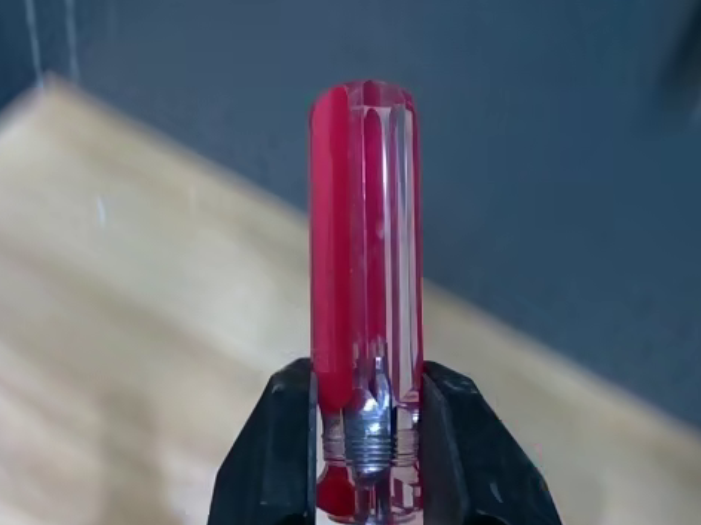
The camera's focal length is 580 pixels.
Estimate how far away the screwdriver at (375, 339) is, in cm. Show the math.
Actual span ≈ 2.3 cm
Edge pixels: (310, 340), (422, 339)
Span in pixels = √((422 - 310)² + (340 - 339)²) = 112 px
Distance = focal length × actual span / span in pixels = 580 × 2.3 / 112 = 11.9 cm
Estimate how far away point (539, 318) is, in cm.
34.4
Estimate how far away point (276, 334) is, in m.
0.31
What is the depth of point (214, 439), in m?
0.27
